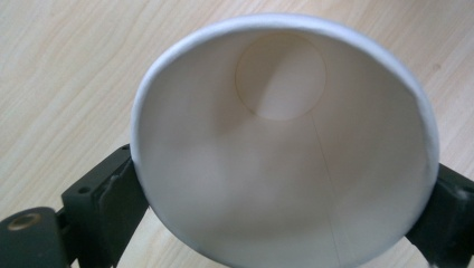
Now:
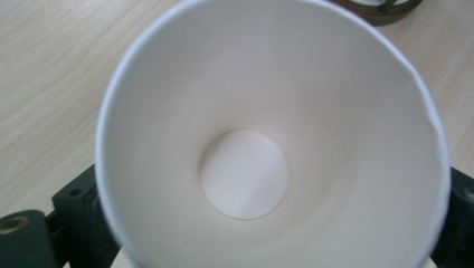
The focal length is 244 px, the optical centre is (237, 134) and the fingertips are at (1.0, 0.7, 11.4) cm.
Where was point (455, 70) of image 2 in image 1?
out of view
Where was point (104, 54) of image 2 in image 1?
[145, 31]
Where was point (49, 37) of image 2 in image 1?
[96, 19]
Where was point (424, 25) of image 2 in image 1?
out of view
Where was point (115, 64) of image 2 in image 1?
[156, 40]
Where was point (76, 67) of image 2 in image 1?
[123, 46]
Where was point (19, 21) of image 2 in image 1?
[69, 7]
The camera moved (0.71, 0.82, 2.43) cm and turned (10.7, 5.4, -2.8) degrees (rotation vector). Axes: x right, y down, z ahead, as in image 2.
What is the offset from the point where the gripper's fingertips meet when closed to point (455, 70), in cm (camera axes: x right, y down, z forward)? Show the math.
Same point in image 1: out of view, so can't triangulate
Depth ~ 20.3 cm
Right of the camera ~ 18.4 cm
Down from the camera ~ -5.3 cm
From the fingertips = (right, down, depth) - fingertips = (18.4, -5.3, 20.3) - (1.0, 0.7, 11.4) = (17.4, -6.0, 8.9) cm
Would the fingertips close on that exact spot? no
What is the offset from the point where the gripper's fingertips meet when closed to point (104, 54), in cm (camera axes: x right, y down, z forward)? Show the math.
Same point in image 1: (145, 31)
Lens distortion: small
Corrected for the turn = (145, 31) rotated by (-10.7, -5.4, 2.8) degrees = (128, 74)
Disparity in x = 128 - 104 = 24 px
Pixels from centre = 128 - 237 = -109 px
Depth = (focal length * move right - pixels from centre * move ahead) / disparity = (244 * 0.71 - (-109) * 2.43) / 24 = (173.24 - (-264.87)) / 24 = 438.11 / 24 = 18.3 cm
Right of the camera ~ -10.1 cm
Down from the camera ~ -6.1 cm
From the fingertips = (right, down, depth) - fingertips = (-10.1, -6.1, 18.3) - (1.0, 0.7, 11.4) = (-11.1, -6.8, 6.9) cm
Would the fingertips close on that exact spot? no
